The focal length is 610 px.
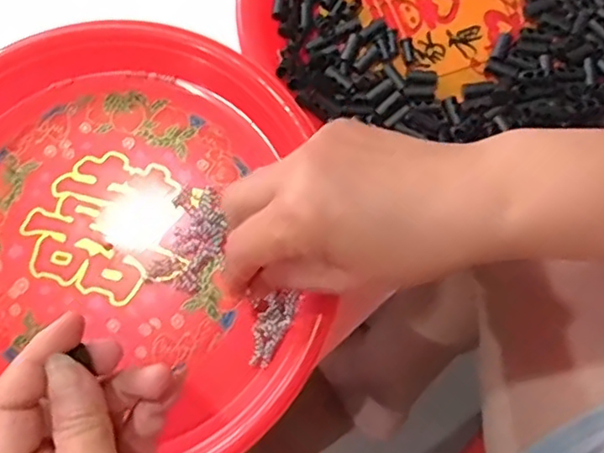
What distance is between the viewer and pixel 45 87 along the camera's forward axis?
1.175 ft

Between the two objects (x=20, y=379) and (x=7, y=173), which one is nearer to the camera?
(x=20, y=379)

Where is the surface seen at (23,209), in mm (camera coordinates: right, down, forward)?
(-163, -10, 346)

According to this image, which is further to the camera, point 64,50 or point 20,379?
point 64,50

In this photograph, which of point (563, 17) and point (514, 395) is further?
point (514, 395)

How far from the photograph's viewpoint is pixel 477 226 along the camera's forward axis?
24.5 cm

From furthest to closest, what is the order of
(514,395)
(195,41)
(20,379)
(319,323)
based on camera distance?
(514,395), (195,41), (319,323), (20,379)

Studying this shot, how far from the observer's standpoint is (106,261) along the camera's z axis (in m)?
0.34

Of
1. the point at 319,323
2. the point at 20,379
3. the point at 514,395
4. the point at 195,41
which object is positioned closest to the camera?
the point at 20,379

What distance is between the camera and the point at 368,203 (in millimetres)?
242

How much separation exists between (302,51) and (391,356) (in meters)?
0.32

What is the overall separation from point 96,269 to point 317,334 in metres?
0.13

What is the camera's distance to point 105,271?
0.34m

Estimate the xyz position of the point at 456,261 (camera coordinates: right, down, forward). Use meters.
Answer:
(0.061, 0.014, 0.250)

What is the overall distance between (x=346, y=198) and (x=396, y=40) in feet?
0.55

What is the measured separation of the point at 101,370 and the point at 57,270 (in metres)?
0.12

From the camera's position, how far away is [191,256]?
338 millimetres

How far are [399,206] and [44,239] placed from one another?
0.693ft

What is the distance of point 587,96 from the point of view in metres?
0.35

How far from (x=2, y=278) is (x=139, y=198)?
89 millimetres

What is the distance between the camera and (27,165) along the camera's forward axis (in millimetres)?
352

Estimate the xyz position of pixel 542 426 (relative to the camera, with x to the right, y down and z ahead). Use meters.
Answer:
(0.155, 0.129, 0.415)

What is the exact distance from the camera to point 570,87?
0.35 metres
